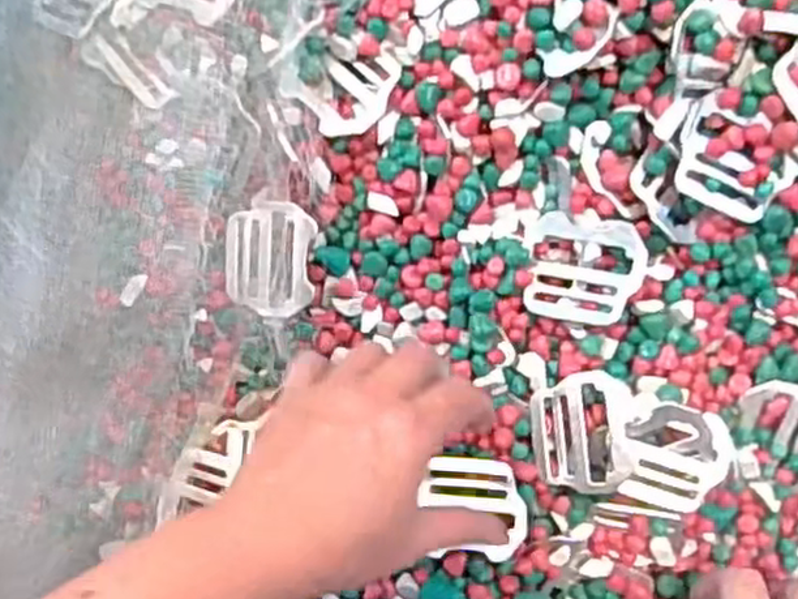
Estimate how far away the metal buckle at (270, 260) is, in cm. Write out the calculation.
Edge pixels: (270, 200), (270, 321)
Physical span ~ 6.1 cm
Span in pixels = 321 - 200 = 121 px
Focal length ~ 900 px
Distance from the camera = focal length * physical span / span in pixels = 900 * 6.1 / 121 = 45.4 cm
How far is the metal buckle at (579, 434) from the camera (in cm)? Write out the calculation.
Edge pixels: (581, 373), (581, 494)
Physical span ~ 5.9 cm
Span in pixels = 494 - 373 = 121 px
Distance from the camera = focal length * physical span / span in pixels = 900 * 5.9 / 121 = 43.9 cm
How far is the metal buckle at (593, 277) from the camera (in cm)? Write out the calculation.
Edge pixels: (529, 270), (647, 269)
Physical span ~ 5.6 cm
Span in pixels = sqrt((647 - 529)**2 + (270 - 269)**2) = 118 px
Distance from the camera = focal length * physical span / span in pixels = 900 * 5.6 / 118 = 42.7 cm
